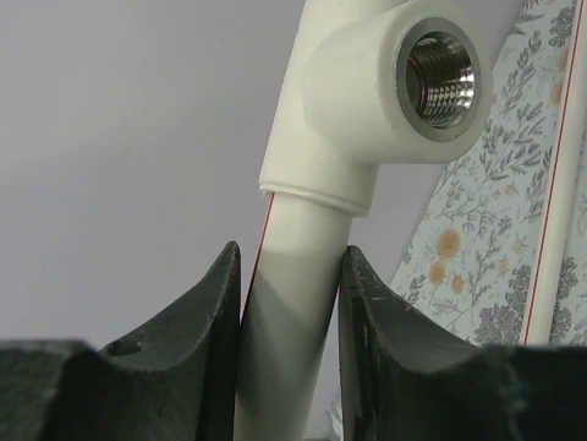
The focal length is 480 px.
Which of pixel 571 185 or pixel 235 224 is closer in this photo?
pixel 571 185

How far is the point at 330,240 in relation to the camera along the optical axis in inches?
5.10

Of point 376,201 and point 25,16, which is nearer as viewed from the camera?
point 25,16

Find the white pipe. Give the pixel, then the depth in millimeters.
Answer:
(290, 268), 128 millimeters

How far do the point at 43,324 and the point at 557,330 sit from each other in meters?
0.542

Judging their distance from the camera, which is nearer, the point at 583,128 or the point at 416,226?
the point at 583,128

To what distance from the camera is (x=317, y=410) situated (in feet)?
2.458

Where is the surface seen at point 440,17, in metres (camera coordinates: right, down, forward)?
(0.033, -0.045, 0.104)

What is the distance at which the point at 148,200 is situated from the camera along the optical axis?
0.534 m

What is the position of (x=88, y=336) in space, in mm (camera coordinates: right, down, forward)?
(-240, 135, 569)

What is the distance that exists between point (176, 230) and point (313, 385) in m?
0.445

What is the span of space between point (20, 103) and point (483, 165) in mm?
517

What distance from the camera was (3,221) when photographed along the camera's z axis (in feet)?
1.618

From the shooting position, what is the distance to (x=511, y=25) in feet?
1.946

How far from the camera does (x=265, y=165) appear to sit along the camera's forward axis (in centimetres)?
13.5

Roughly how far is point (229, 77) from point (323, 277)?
1.398ft

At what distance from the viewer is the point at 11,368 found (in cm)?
3.4

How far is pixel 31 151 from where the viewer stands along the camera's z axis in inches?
18.82
